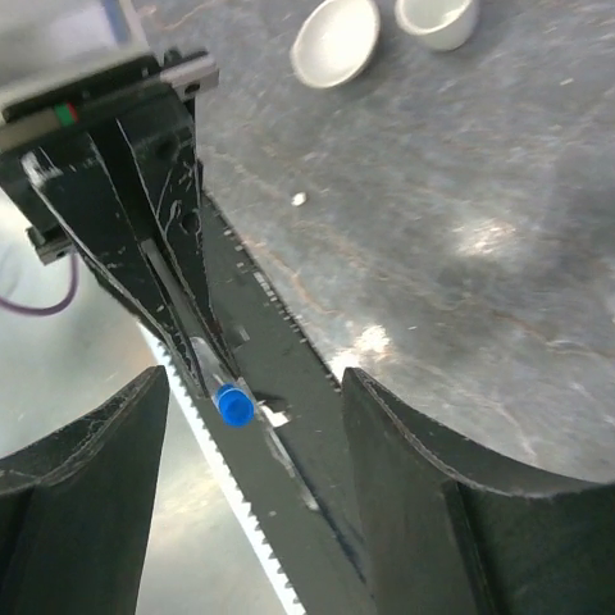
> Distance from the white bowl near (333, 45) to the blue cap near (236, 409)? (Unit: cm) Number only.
28.3
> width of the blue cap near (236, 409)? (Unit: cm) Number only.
1.2
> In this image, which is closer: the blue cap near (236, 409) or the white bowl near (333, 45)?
blue cap
